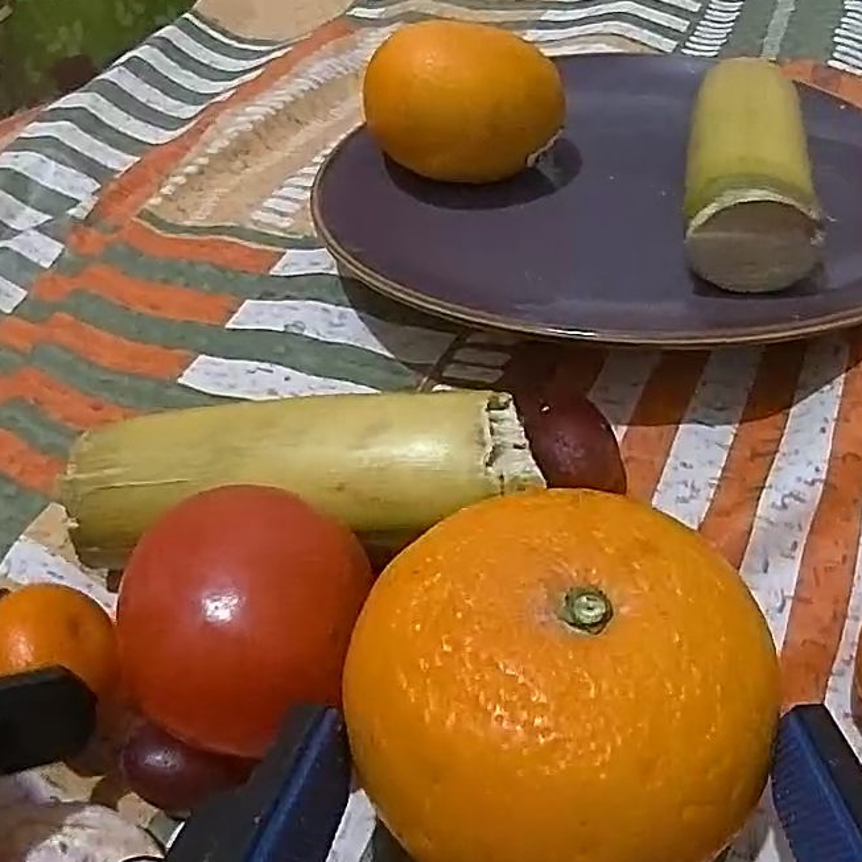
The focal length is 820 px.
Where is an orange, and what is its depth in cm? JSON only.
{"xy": [560, 673], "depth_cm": 10.1}
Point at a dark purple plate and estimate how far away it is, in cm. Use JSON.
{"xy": [560, 251], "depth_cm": 21.8}
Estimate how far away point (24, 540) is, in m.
0.184
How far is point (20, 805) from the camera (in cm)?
13.4
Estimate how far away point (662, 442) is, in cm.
18.1
